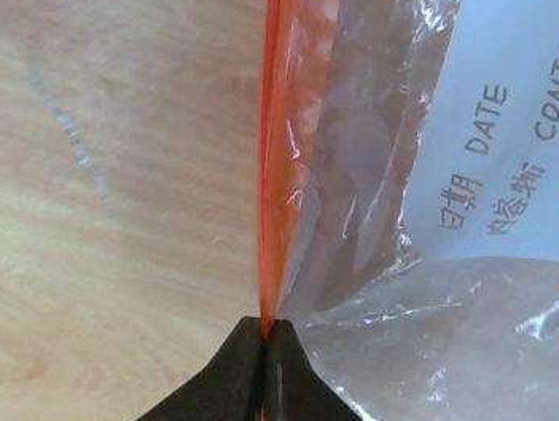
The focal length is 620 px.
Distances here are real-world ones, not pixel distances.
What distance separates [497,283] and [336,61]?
6.5 cm

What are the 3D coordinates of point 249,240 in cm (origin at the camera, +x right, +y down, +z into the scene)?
(-0.7, 0.7, 14.6)

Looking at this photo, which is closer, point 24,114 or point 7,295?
point 24,114

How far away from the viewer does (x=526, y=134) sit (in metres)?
0.12

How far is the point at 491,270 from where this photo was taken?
0.14 meters

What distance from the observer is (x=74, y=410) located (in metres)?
0.18

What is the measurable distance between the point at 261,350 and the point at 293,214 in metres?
0.04

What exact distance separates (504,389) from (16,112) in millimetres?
138

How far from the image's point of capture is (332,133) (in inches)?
5.25

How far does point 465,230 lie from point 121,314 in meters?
0.09

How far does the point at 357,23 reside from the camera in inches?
4.84

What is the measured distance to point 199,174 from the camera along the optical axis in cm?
14.0

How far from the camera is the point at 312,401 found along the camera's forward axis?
92mm

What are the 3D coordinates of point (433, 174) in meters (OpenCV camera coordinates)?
(0.033, -0.007, 0.131)

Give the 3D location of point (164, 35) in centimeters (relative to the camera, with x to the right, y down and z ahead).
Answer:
(-2.3, -3.5, 12.8)

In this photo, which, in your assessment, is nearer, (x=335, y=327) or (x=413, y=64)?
(x=413, y=64)

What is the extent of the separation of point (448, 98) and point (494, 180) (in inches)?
0.80

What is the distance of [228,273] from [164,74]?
0.161ft

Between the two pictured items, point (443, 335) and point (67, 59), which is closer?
point (67, 59)

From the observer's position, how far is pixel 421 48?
0.400ft

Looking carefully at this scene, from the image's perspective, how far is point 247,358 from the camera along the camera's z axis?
11.3 centimetres
